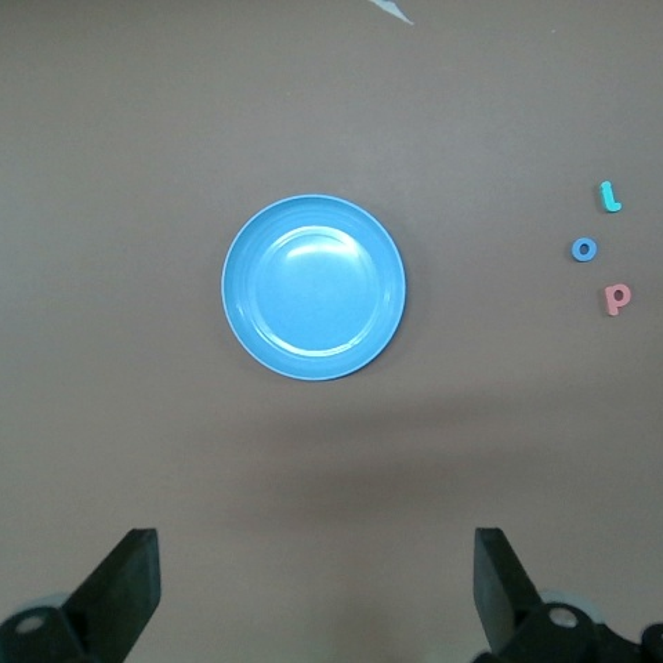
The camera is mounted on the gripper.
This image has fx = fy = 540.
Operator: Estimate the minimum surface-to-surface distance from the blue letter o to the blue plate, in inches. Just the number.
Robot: 7.0
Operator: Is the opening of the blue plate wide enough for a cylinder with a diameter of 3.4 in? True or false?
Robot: True.
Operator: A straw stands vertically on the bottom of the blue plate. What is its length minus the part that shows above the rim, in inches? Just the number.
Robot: 0.6
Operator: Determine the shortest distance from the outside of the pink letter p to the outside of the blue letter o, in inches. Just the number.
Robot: 1.4
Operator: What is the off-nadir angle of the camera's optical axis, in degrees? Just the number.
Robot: 8
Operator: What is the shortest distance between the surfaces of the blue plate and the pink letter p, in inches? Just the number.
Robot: 8.3
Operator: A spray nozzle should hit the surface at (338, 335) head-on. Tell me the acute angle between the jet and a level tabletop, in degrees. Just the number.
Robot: 87
